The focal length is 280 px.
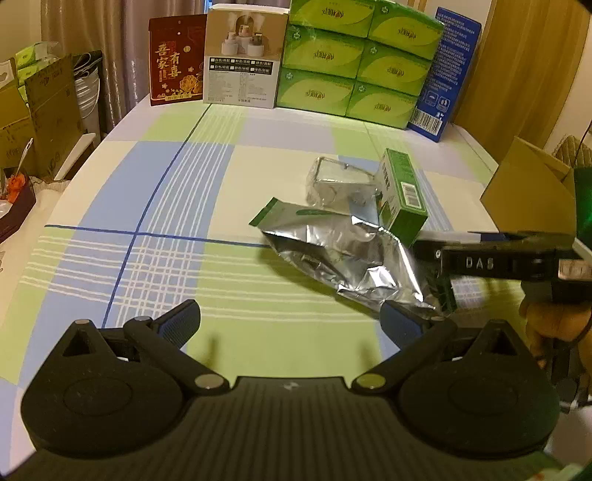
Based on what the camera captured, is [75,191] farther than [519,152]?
No

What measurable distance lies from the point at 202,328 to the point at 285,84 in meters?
0.41

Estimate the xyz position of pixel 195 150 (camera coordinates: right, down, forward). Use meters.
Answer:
(-0.125, -0.111, 0.334)

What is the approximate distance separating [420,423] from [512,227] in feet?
1.26

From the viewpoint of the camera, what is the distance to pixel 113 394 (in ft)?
0.15

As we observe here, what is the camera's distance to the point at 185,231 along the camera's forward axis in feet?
0.80

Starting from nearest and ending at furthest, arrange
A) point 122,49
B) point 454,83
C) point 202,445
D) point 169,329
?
point 202,445, point 169,329, point 454,83, point 122,49

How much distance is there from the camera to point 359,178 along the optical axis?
0.940ft

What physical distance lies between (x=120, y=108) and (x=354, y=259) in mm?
1498

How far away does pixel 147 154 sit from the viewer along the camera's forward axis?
1.031ft

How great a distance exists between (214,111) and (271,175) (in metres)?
0.20

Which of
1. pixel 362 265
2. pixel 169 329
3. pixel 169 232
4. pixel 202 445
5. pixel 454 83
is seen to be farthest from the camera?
pixel 454 83

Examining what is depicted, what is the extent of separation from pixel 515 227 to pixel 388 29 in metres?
0.36

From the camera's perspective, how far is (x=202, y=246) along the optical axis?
237 mm

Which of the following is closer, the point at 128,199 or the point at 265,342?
the point at 265,342

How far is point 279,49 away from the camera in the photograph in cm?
37.1

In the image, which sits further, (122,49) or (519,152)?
(122,49)

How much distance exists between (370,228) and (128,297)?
0.669ft

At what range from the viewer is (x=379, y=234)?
21.8 centimetres

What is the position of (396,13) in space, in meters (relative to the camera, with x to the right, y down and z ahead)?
(0.168, -0.355, 0.312)

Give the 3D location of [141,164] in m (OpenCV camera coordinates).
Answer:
(-0.185, -0.088, 0.300)

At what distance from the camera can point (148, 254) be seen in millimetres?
221

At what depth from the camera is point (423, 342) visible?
0.08m
